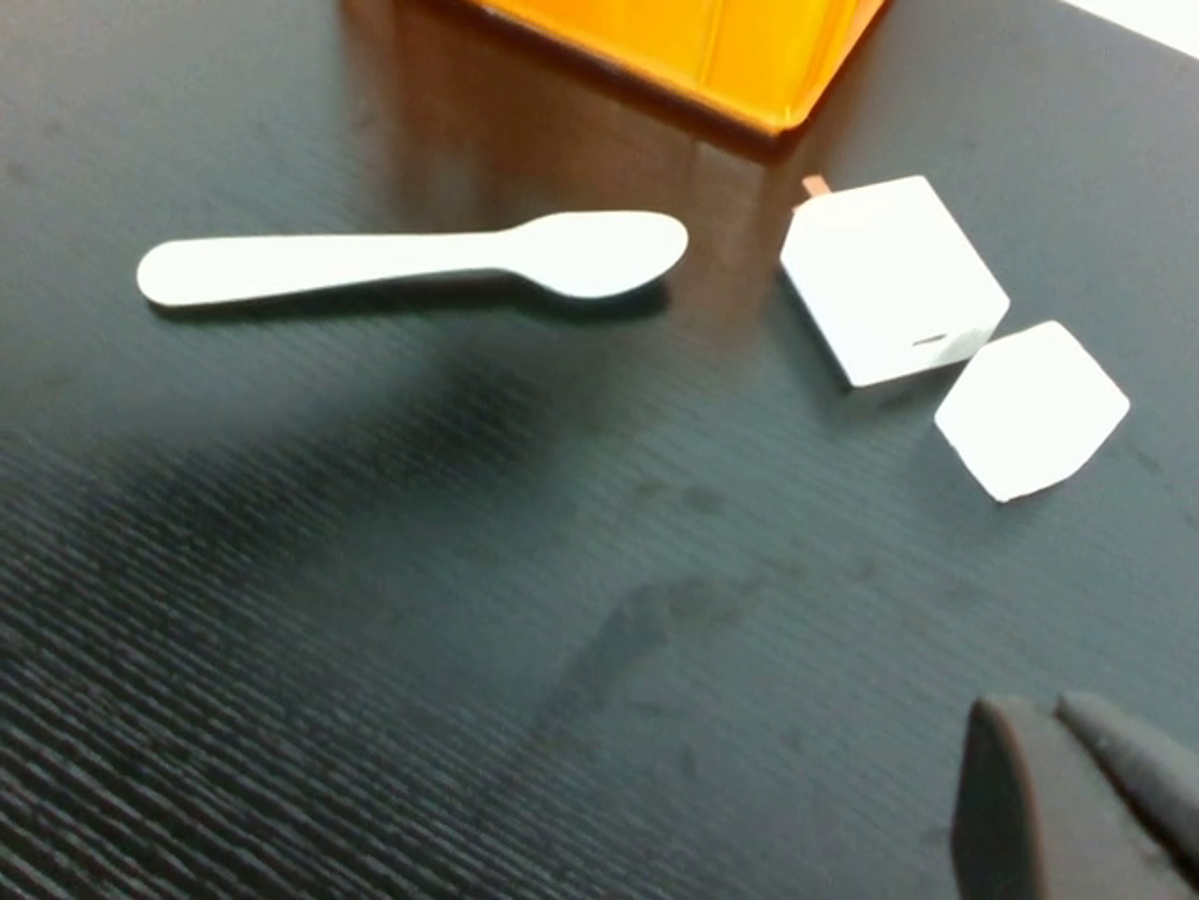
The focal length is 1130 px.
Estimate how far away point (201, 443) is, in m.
0.305
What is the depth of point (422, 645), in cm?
28.1
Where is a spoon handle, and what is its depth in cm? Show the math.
Pixel: (210, 270)
Opposite edges: (137, 277), (495, 247)
Size in the image = √((495 - 137)² + (277 - 247)²) = 359 px
Real size ≈ 10.4 cm
Distance = focal length · real size / size in the image = 1130 · 10.4 / 359 = 32.7 cm
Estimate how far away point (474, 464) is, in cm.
31.1
